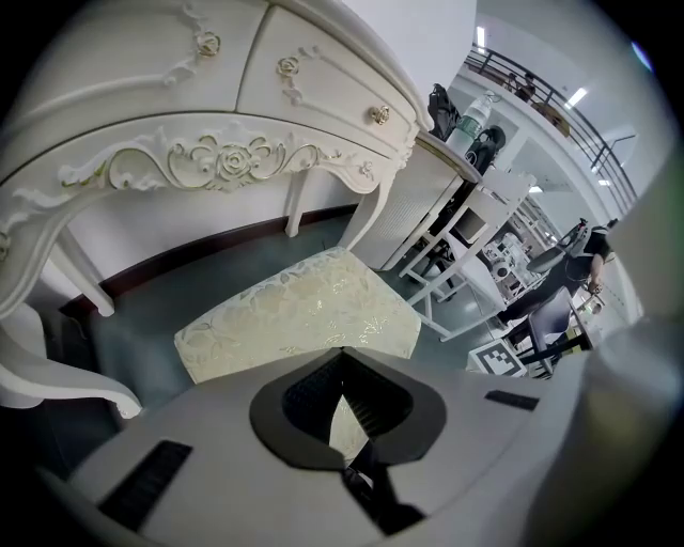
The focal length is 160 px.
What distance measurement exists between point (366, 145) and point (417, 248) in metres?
1.192

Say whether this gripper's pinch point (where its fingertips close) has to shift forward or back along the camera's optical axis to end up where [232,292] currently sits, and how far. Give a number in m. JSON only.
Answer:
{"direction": "forward", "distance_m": 0.504}

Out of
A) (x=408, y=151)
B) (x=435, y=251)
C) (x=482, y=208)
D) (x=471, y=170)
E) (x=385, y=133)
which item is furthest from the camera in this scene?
(x=435, y=251)

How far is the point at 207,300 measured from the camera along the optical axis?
0.548m

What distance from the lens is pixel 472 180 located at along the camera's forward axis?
1.778 feet

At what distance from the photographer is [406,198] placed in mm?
666

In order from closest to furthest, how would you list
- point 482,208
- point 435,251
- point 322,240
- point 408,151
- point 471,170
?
1. point 408,151
2. point 471,170
3. point 482,208
4. point 322,240
5. point 435,251

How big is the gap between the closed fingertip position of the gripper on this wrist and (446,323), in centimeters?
133.8

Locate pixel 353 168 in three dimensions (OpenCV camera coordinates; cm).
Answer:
(2.4, -20.2, 28.0)

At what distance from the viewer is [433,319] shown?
3.494 feet

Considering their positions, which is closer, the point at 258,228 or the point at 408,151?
the point at 408,151

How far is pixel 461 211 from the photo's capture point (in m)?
0.723

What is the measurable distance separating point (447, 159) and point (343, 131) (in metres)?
0.556

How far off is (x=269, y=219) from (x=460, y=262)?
37.93 inches

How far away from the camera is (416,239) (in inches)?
34.19

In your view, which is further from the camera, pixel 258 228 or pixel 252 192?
pixel 258 228

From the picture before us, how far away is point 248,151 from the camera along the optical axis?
5.51 inches

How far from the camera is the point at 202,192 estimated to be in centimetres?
44.8

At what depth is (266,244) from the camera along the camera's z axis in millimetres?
821

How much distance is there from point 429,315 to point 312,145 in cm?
110.0

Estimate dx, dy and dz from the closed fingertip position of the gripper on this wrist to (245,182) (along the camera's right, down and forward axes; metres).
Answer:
(-0.127, -0.166, 0.059)

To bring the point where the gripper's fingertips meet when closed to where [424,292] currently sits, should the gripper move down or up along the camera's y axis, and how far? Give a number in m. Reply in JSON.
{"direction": "down", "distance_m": 0.052}

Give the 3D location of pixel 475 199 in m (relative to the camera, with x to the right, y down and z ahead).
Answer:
(0.673, -0.369, 0.632)

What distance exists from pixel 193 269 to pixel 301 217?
0.651 metres

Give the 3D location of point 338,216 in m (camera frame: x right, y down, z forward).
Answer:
(-0.021, -0.451, 1.248)

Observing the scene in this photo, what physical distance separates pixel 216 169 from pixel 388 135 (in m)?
0.305
